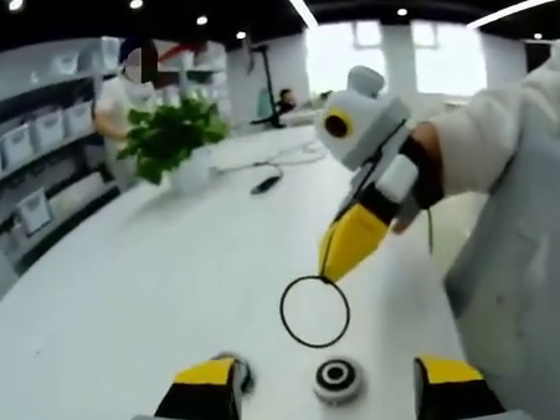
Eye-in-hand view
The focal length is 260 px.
What depth does the camera see the surface at (190, 318) at (mm)? 291 mm
need distance the surface at (191, 141) to the surface at (539, 208)
Measure in mm. 761 mm
Quick one: depth of the surface at (284, 416) (mm)? 161 mm
Please tell me the depth of the surface at (191, 141) as seen from the camera. Measure in mm. 709 mm
Tell me how far into the scene the surface at (420, 257) sits, measured from the camera. Measure in mm. 300 mm
Give me the depth of the surface at (452, 126). Measure in mm. 213 mm
From the surface at (452, 126), how far is the surface at (420, 257) (mm)? 173 mm
